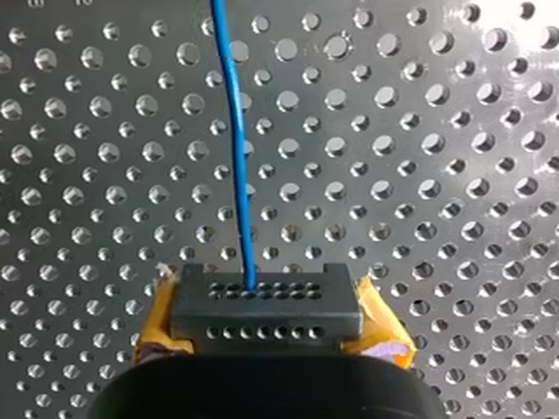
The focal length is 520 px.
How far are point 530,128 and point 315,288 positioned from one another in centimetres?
14.8

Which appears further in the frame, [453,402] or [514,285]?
[453,402]

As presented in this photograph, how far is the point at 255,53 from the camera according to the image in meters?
0.214

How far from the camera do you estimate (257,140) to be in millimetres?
227

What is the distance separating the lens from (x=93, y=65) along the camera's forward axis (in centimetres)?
21.9

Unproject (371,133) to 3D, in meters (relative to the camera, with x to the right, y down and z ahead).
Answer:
(0.038, -0.032, 0.224)

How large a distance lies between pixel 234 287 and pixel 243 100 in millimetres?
120

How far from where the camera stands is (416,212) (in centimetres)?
23.7

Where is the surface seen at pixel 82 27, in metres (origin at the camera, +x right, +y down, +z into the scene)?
(-0.080, -0.074, 0.212)

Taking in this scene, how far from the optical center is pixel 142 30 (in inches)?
8.36

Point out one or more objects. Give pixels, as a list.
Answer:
- blue cable (236, 156)

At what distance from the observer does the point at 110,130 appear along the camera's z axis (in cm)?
22.8

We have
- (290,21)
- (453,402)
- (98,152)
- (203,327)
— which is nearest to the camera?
(203,327)

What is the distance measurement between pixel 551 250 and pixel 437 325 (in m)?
0.062

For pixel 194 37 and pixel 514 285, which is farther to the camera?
pixel 514 285

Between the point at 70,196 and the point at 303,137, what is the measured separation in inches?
4.39

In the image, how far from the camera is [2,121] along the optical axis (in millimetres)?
228

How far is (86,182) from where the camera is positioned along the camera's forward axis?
237mm
